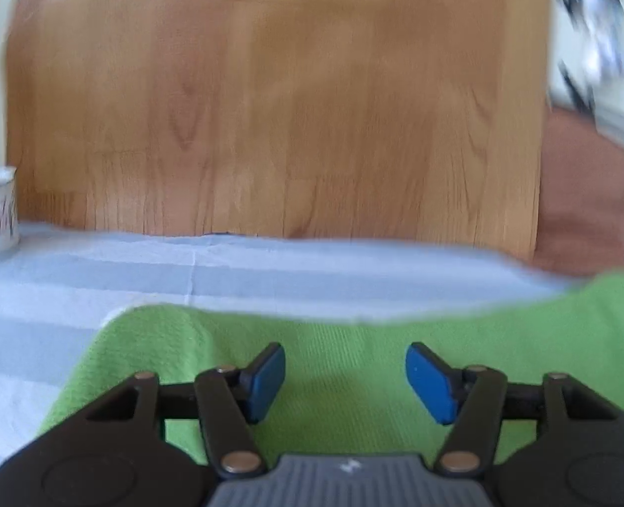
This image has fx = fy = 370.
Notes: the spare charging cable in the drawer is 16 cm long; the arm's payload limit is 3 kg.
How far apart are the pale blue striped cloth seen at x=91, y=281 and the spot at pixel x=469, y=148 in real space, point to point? Close to 47.7 cm.
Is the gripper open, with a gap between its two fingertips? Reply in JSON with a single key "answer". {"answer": "yes"}
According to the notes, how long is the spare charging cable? 16 cm
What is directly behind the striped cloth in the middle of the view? An upright wooden panel stands behind the striped cloth.
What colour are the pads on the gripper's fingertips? The pads on the fingertips are blue.
